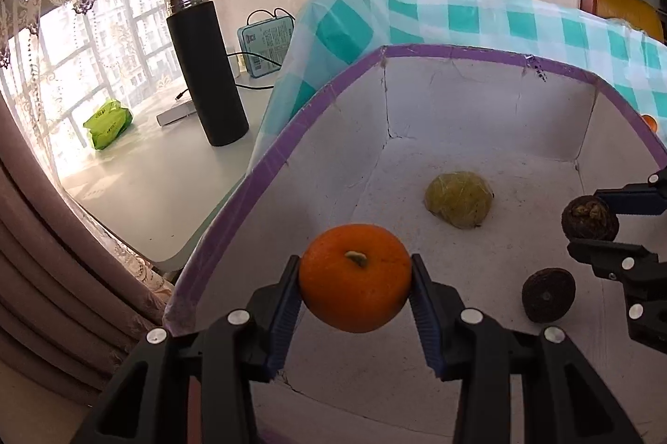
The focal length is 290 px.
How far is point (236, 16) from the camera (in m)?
0.74
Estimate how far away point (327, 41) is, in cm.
26.5
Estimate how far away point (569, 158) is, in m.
0.27
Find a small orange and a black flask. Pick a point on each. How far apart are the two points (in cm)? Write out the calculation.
Small orange: pixel (353, 271), depth ≈ 9.5 cm
Black flask: pixel (191, 19), depth ≈ 25.5 cm
Difference across the image ≈ 30.7 cm
Depth difference = 25.5 - 9.5 = 16.0 cm
Straight-line distance = sqrt(difference across the image^2 + depth difference^2) = sqrt(30.7^2 + 16.0^2) = 34.6 cm
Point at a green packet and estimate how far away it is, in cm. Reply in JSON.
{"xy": [116, 124], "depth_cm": 50.1}
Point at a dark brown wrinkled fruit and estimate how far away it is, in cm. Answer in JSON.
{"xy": [548, 294], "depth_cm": 15.8}
